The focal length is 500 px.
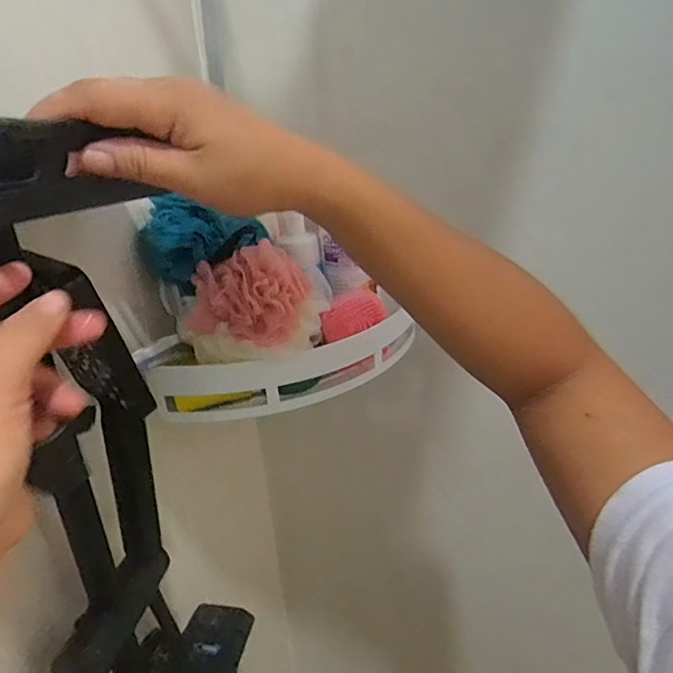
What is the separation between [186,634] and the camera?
20.72 inches

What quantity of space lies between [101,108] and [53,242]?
23.0 centimetres

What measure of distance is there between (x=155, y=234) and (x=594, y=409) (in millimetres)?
384

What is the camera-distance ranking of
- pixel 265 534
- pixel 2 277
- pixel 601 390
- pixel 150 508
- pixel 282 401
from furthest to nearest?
pixel 265 534, pixel 282 401, pixel 150 508, pixel 601 390, pixel 2 277

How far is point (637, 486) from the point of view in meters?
0.255

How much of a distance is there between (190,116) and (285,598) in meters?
0.876

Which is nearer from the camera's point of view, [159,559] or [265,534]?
[159,559]

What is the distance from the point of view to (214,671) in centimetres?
48.1

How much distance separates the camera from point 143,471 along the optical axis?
40.2 centimetres

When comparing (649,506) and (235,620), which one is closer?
(649,506)

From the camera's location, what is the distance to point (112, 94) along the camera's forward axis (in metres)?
0.226

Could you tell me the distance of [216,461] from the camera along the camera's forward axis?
0.888 meters

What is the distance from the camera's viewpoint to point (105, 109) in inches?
8.97

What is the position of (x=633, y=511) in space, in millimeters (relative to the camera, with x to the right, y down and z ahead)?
(146, 86, 248)

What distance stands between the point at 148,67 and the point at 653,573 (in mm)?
578

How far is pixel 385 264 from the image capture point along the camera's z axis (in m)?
0.298

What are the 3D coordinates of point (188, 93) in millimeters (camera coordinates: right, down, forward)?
(-68, -112, 232)

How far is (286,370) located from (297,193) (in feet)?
0.753

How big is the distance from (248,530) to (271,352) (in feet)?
1.893

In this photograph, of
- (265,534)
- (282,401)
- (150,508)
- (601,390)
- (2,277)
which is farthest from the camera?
(265,534)

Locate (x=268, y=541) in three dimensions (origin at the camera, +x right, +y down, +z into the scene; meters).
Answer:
(-0.119, 0.358, 0.883)

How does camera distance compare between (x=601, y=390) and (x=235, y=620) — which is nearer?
(x=601, y=390)

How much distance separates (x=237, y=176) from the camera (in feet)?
0.806
